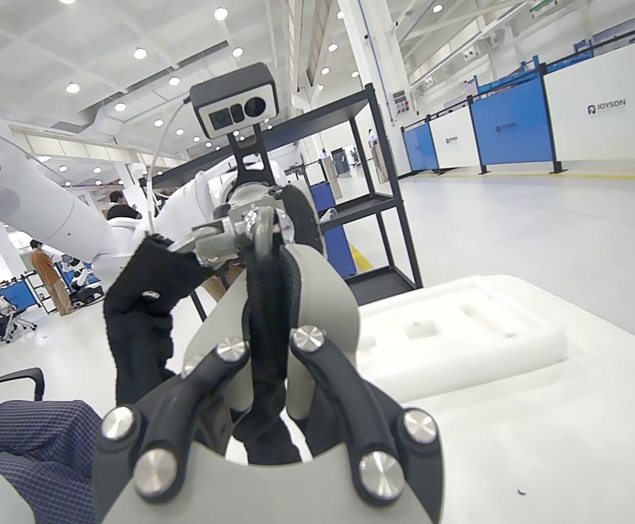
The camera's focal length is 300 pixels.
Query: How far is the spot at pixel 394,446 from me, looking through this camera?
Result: Its depth is about 66 mm.
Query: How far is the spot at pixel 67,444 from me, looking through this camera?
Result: Its depth is about 717 mm.
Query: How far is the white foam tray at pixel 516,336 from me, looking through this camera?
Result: Its depth is about 401 mm.
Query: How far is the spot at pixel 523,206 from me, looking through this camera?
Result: Its depth is about 2819 mm.
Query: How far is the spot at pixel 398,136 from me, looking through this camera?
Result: Its depth is about 4581 mm.
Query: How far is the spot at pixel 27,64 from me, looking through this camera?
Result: Its depth is about 3848 mm.
